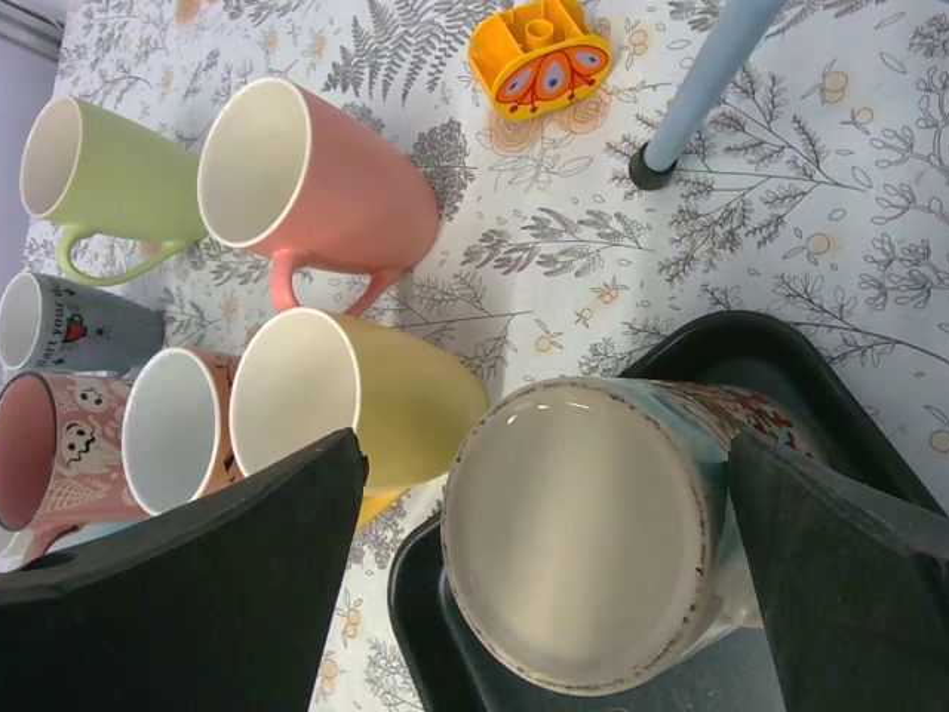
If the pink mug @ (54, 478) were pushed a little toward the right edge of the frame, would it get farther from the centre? no
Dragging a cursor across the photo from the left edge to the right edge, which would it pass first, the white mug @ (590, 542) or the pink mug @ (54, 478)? the pink mug
